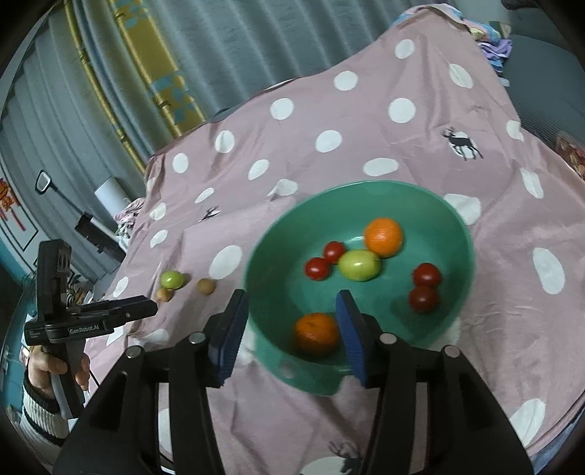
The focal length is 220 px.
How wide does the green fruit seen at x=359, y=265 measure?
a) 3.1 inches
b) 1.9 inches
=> b)
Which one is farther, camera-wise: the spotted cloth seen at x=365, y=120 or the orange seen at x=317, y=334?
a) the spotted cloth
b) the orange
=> a)
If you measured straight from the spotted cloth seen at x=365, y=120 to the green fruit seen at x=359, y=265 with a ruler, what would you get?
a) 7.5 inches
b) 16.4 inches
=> b)
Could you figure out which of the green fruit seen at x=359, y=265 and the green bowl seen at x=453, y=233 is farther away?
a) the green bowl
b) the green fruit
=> b)
